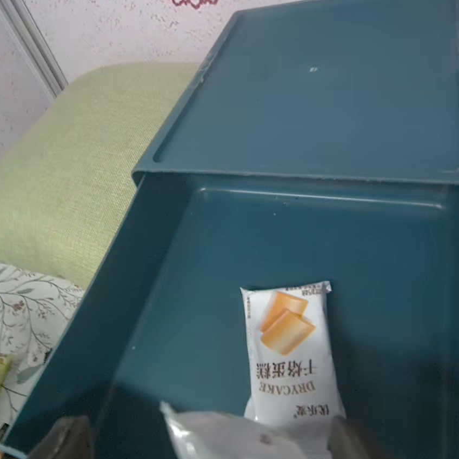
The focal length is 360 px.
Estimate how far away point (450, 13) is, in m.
0.233
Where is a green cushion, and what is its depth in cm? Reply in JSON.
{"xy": [41, 213], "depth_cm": 40.7}
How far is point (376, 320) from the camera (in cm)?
19.7
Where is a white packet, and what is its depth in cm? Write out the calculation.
Position in the image: (293, 402)
Endpoints: (250, 379), (334, 371)
Size in pixels = √((334 − 250)² + (379 − 371)²) = 84 px
Real size ≈ 4.2 cm
Distance from the camera = focal length × real size ÷ size in pixels = 360 × 4.2 ÷ 84 = 18.0 cm
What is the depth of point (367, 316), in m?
0.200
